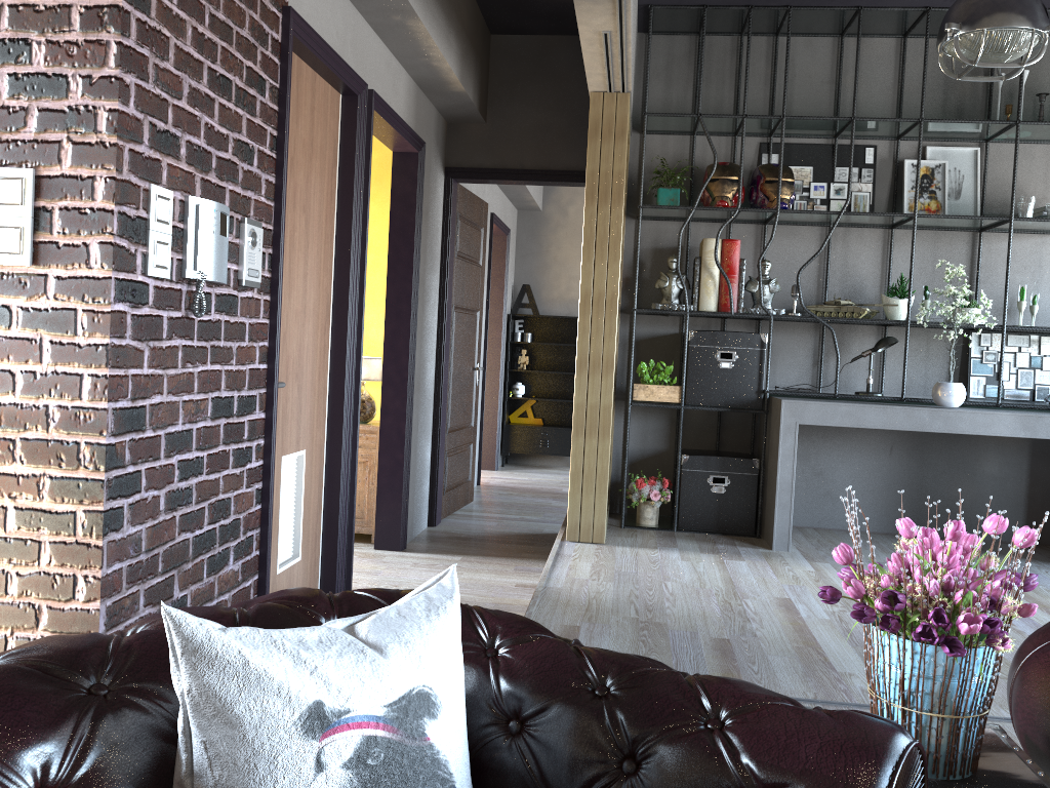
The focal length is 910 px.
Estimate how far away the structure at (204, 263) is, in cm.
291.2
